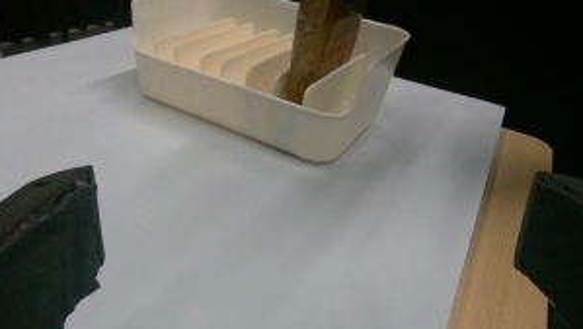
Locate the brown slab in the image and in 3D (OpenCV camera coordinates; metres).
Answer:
(326,18), at (0.025, -0.107, 0.313)

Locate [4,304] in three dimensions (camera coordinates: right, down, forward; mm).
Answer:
(-44, 21, 62)

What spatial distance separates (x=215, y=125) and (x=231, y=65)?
0.06 m

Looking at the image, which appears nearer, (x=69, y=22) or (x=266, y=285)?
(x=266, y=285)

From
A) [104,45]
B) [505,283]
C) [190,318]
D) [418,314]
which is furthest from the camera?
[104,45]

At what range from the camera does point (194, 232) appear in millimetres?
264

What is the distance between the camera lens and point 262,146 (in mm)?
364

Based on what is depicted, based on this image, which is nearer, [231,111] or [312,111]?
[312,111]

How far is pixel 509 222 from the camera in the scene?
0.35 m

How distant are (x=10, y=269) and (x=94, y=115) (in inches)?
13.41

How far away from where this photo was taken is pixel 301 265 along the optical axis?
25.4cm

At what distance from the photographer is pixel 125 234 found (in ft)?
0.83

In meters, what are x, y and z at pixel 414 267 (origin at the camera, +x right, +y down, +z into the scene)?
(0.076, 0.064, 0.266)

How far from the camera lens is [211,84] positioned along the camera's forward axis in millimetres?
352

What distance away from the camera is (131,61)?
489mm

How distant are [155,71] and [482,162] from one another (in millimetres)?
311

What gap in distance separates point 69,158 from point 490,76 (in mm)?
550

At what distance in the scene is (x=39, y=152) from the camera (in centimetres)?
31.2
